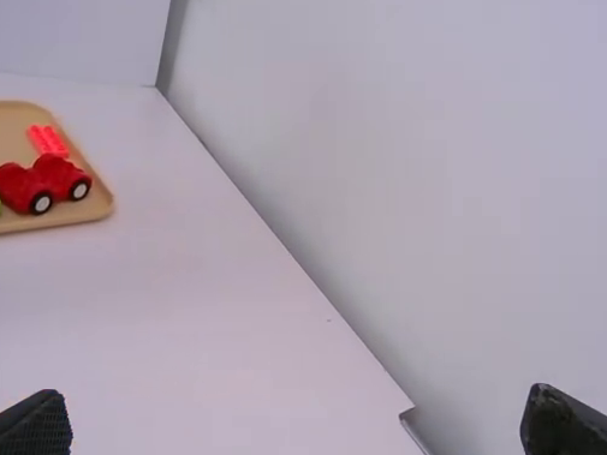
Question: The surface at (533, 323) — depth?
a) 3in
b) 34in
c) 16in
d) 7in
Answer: c

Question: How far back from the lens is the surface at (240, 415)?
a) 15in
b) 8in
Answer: a

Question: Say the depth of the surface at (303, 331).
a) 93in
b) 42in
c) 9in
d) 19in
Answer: d

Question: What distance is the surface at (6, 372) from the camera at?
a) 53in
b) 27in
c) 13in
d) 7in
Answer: c

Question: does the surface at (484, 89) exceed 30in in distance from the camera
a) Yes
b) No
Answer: b

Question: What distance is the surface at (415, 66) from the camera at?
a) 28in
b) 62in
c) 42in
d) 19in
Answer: d

